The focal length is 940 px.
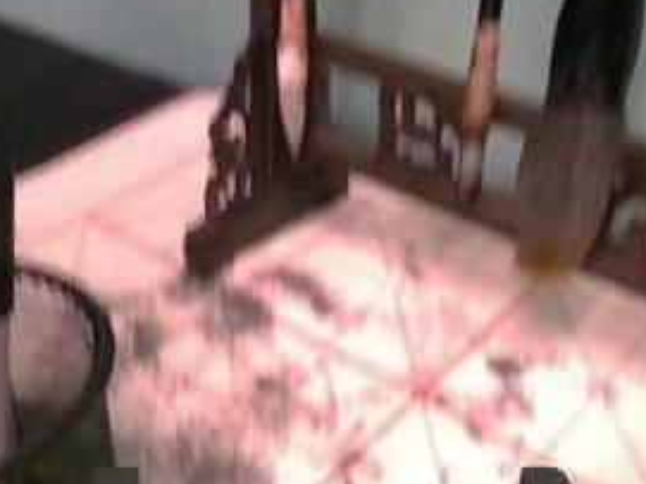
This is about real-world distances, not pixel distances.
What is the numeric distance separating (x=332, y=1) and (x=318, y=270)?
163 millimetres

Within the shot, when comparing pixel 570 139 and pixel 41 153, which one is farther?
pixel 41 153

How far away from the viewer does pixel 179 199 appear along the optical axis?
1.580 ft

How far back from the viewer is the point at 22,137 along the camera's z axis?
54.0cm

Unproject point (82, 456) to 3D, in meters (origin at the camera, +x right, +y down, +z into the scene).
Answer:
(-0.060, 0.054, 0.235)

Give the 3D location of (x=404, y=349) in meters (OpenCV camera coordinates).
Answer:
(0.033, 0.044, 0.388)

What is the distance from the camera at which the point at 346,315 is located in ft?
1.329

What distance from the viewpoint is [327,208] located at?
474 millimetres

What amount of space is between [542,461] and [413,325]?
0.085 metres

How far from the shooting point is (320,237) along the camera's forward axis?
0.453 metres

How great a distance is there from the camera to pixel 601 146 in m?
0.295

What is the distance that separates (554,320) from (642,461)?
7.8cm

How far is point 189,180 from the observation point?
49.7 cm

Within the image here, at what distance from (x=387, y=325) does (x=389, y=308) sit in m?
0.011

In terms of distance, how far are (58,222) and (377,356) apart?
0.603 ft

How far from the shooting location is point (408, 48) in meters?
0.493

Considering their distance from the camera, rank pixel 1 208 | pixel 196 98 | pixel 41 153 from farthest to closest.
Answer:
pixel 196 98 > pixel 41 153 > pixel 1 208

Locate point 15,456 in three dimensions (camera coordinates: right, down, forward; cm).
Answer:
(-7.0, 4.9, 21.2)

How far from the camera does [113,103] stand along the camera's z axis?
0.574 m

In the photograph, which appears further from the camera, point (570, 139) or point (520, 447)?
point (520, 447)

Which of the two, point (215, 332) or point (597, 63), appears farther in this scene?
point (215, 332)

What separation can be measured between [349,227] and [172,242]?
0.086m

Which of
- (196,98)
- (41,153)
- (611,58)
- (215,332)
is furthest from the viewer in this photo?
(196,98)
